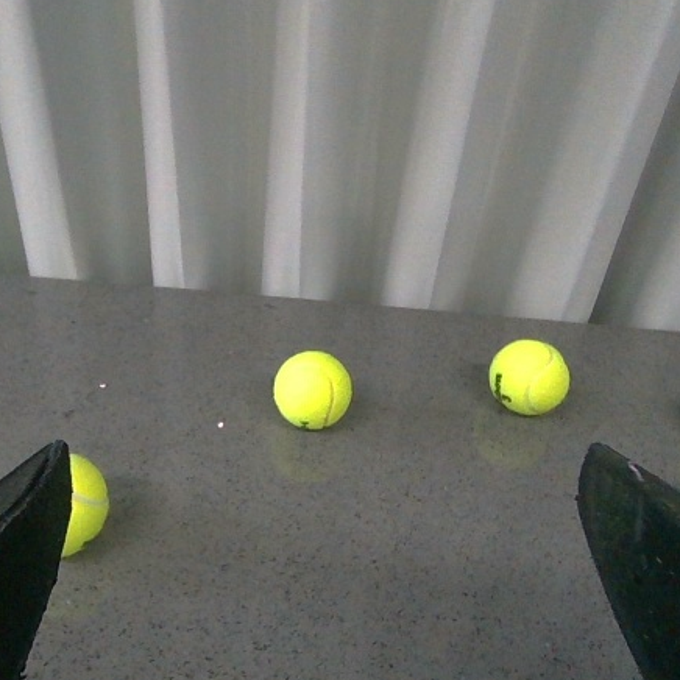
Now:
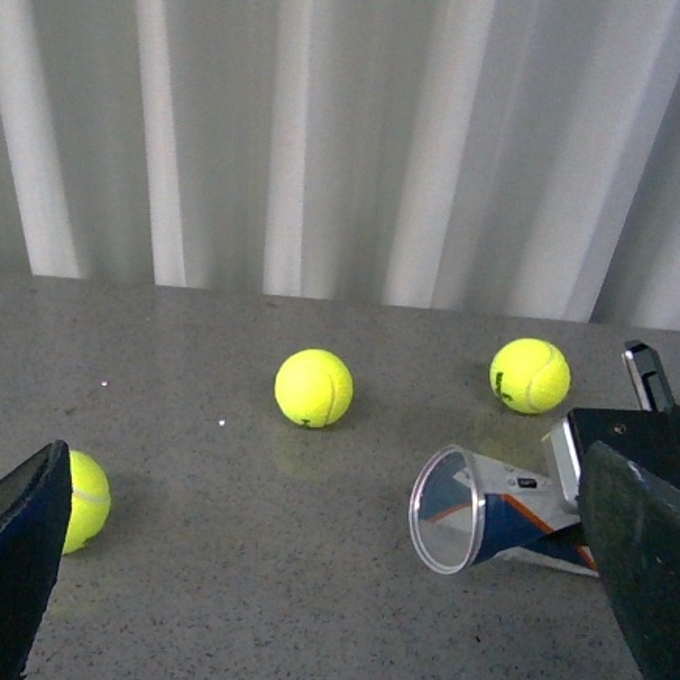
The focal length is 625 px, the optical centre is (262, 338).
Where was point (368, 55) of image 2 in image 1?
[367, 56]
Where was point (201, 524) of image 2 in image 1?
[200, 527]
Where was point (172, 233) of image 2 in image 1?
[170, 234]
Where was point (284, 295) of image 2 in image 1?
[283, 296]
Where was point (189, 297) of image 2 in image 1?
[187, 298]
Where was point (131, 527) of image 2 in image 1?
[130, 530]
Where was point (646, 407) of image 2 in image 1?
moved
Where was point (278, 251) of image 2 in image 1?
[277, 253]
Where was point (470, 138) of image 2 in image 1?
[468, 138]
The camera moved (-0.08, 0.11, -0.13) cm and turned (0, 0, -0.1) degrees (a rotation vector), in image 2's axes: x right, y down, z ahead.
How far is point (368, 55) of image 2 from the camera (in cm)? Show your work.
Same point in image 1: (367, 56)
Lens distortion: small
Without the rotation = (367, 56) rotated by (0, 0, 0.1) degrees = (367, 56)
Parallax in x = 367 - 368 = -1 px, too small to triangulate
Depth by eye ≈ 61.3 cm
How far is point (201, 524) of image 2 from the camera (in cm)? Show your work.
Same point in image 1: (200, 527)
Lens distortion: small
Without the rotation = (200, 527) rotated by (0, 0, 0.1) degrees = (200, 527)
Parallax in y = 527 - 524 = 3 px, too small to triangulate
Depth by eye ≈ 44.6 cm
